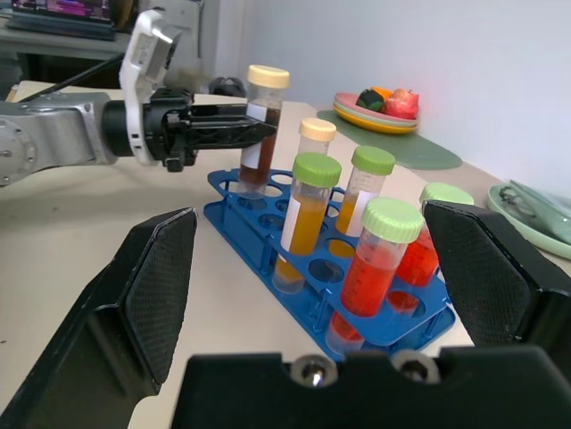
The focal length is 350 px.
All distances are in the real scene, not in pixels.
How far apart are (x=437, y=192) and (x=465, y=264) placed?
167mm

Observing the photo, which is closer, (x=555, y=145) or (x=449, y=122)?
(x=555, y=145)

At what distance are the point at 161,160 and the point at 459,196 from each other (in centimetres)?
23.5

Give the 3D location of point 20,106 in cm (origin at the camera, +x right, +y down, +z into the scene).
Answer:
(-20.4, -8.2, 27.0)

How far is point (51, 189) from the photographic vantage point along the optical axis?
0.366m

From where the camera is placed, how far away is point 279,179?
1.291 ft

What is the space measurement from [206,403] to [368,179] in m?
0.258

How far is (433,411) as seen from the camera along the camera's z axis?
0.134 ft

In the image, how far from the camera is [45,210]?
33.3 centimetres

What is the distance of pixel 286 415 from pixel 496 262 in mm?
53

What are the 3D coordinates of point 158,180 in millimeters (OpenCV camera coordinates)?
(-148, -39, 419)

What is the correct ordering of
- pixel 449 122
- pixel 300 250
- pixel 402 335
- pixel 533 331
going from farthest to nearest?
1. pixel 449 122
2. pixel 300 250
3. pixel 402 335
4. pixel 533 331

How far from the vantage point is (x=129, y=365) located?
0.066 meters

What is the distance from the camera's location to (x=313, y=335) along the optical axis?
0.860 ft

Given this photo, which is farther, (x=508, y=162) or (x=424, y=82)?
(x=424, y=82)

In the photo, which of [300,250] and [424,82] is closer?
[300,250]

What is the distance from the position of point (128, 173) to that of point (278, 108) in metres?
0.222

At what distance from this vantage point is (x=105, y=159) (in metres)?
0.299

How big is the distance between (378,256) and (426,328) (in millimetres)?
98

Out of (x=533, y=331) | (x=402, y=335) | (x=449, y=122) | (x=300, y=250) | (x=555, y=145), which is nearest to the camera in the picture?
(x=533, y=331)

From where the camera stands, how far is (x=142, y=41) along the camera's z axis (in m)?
0.250

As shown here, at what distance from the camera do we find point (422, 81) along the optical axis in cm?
79.6

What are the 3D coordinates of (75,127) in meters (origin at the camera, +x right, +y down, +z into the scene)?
(-0.165, -0.068, 0.278)
